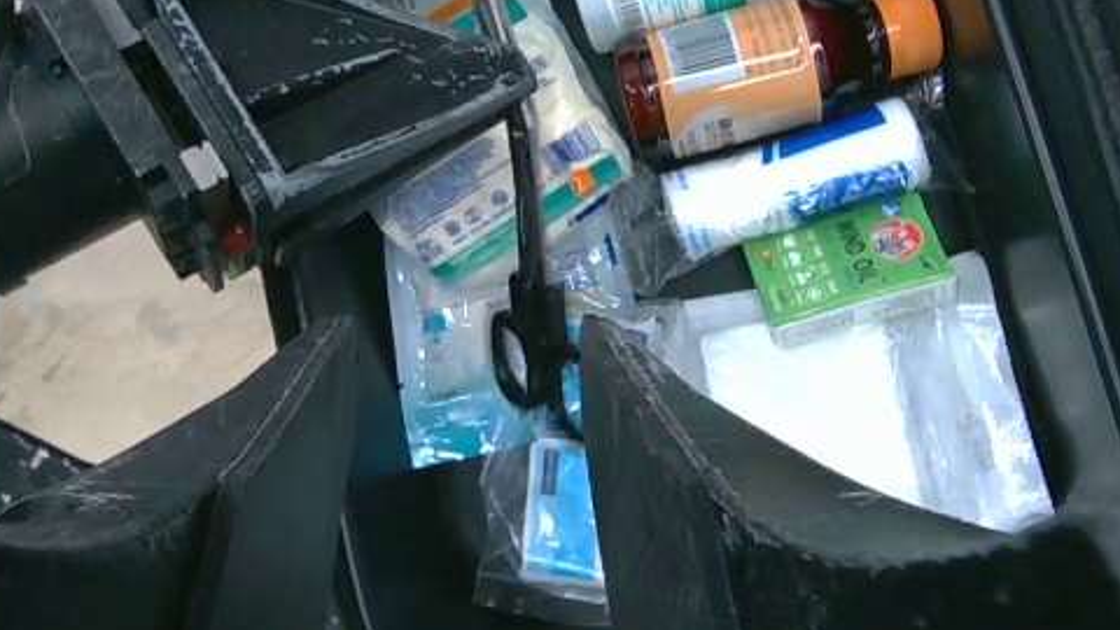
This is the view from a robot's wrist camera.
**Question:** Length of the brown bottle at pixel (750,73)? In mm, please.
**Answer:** about 98 millimetres

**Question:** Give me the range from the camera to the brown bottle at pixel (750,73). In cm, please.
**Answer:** about 28.5 centimetres

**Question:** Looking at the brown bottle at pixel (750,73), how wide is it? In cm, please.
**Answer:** about 4.1 centimetres

